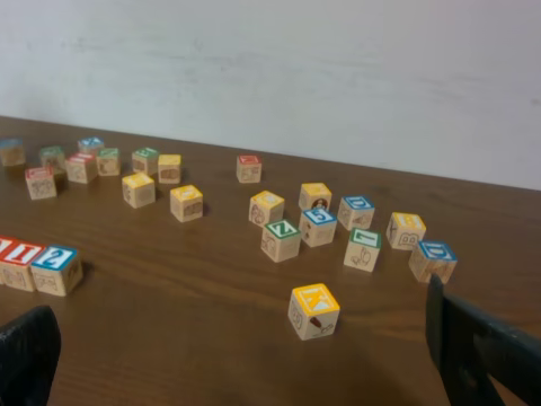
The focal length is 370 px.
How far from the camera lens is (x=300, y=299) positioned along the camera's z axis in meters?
0.30

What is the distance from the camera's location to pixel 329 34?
53.4 cm

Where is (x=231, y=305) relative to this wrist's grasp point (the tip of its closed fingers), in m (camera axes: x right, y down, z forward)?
(-0.026, 0.057, 0.232)

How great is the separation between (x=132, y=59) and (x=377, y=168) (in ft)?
1.45

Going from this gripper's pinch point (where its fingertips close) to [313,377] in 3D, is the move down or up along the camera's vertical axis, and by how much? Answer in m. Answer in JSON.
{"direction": "down", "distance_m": 0.096}

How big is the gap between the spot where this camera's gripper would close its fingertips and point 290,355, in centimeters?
21.5

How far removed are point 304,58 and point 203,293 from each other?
38.9 cm

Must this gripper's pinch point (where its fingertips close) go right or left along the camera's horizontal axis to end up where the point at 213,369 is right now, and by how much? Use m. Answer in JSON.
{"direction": "left", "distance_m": 0.033}

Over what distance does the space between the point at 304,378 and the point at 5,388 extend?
24.1 cm

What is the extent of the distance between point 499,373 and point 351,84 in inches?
21.20

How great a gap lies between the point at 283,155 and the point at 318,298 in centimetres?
36.1

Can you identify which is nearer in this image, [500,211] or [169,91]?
[500,211]

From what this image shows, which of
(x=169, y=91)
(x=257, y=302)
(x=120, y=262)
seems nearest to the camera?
(x=257, y=302)

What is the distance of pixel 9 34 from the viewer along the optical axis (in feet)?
1.92

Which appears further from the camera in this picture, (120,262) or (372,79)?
(372,79)

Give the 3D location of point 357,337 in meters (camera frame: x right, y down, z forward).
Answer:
(0.072, 0.113, 0.315)

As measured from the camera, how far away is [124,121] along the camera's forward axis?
0.64 m

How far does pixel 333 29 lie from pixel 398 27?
0.09 metres

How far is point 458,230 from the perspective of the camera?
0.48 m

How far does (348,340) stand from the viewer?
31.1 centimetres

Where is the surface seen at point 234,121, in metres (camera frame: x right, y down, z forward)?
(-0.061, -0.137, 0.612)

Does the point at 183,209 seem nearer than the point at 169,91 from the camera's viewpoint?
Yes

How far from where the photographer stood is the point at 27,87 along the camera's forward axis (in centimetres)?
62.6

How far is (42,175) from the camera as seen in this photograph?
422 millimetres

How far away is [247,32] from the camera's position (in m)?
0.54

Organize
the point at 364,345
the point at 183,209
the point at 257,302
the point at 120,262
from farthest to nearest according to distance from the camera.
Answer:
the point at 183,209, the point at 120,262, the point at 257,302, the point at 364,345

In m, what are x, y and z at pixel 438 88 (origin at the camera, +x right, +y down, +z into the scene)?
(0.243, -0.166, 0.554)
